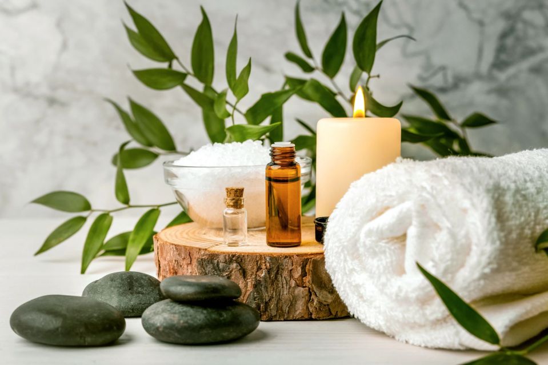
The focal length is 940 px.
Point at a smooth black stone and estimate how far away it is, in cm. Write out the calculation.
Location: (199, 321)
Endpoints: (142, 322), (259, 320)
Size in pixels = √((259 - 142)² + (322 - 320)²) = 117 px
Real size ≈ 7.3 cm
Distance from the camera = focal length · real size / size in pixels = 940 · 7.3 / 117 = 58.6 cm
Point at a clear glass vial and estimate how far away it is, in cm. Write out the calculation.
Location: (235, 218)
Endpoints: (234, 187), (235, 245)
Size in pixels = √((235 - 234)² + (245 - 187)²) = 58 px
Real size ≈ 4.2 cm
Distance from the camera = focal length · real size / size in pixels = 940 · 4.2 / 58 = 68.1 cm
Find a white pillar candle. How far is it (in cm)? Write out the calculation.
Location: (351, 152)
Endpoints: (316, 215), (379, 117)
Size in pixels = √((379 - 316)² + (215 - 117)²) = 117 px
Real size ≈ 8.2 cm
Distance from the camera = focal length · real size / size in pixels = 940 · 8.2 / 117 = 65.9 cm
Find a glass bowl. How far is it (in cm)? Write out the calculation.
Location: (214, 184)
Endpoints: (174, 192), (310, 179)
Size in pixels = √((310 - 174)² + (192 - 179)²) = 137 px
Real size ≈ 10.3 cm
Distance from the camera = focal length · real size / size in pixels = 940 · 10.3 / 137 = 70.7 cm
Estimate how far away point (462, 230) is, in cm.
55.7
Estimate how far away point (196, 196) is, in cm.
71.3
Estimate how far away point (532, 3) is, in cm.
91.8
